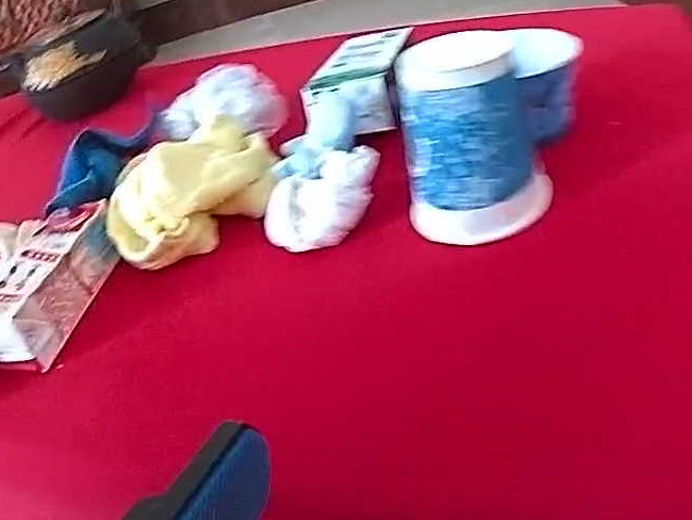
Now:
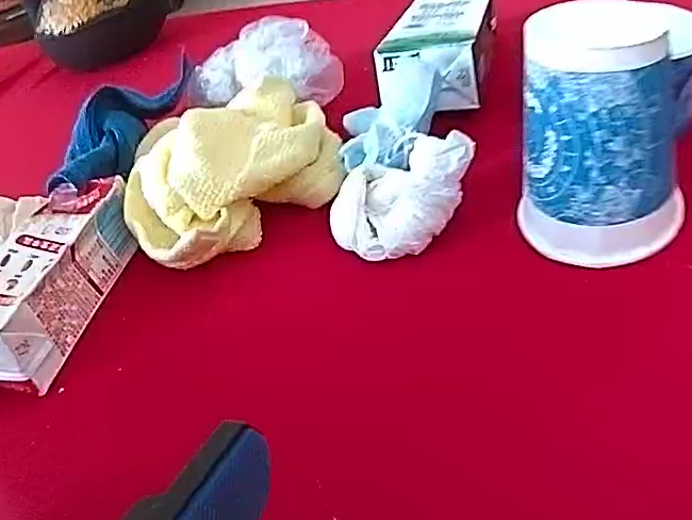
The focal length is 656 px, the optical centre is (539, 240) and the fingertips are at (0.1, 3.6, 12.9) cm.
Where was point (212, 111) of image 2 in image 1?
[175, 145]
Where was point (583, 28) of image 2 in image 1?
[439, 54]
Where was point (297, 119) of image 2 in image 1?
[243, 147]
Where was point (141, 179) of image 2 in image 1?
[119, 202]
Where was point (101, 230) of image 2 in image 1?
[90, 243]
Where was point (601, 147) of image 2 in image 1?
[459, 147]
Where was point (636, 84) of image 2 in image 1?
[482, 95]
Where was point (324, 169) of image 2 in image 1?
[265, 186]
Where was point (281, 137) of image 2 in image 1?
[229, 161]
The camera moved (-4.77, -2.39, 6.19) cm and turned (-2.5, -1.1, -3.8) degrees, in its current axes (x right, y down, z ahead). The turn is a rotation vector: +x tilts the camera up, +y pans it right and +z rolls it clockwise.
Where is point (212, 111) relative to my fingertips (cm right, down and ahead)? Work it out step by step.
Same point in image 1: (175, 145)
Lens distortion: too large to triangulate
Estimated depth ≈ 28.1 cm
Right of the camera ≈ -15.6 cm
Down from the camera ≈ -6.2 cm
Offset = (right, down, depth) - fingertips = (-15.6, -6.2, 28.1) - (0.1, 3.6, 12.9) = (-15.7, -9.8, 15.2) cm
Would the fingertips close on that exact spot? no
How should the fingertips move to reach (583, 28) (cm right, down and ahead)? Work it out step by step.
Same point in image 1: (439, 54)
Lens distortion: small
Without the rotation = (439, 54) rotated by (2.5, 1.1, 3.8) degrees = (464, 17)
Disparity in x = 464 - 583 = -119 px
Pixels from centre = 464 - 539 = -75 px
Depth = (focal length * move right - pixels from centre * move ahead) / disparity = (656 * (-4.77) - (-75) * 6.19) / (-119) = (-3129.12 - (-464.25)) / (-119) = -2664.87 / (-119) = 22.4 cm
Right of the camera ≈ 1.6 cm
Down from the camera ≈ -7.5 cm
Offset = (right, down, depth) - fingertips = (1.6, -7.5, 22.4) - (0.1, 3.6, 12.9) = (1.5, -11.1, 9.5) cm
Would the fingertips close on that exact spot? no
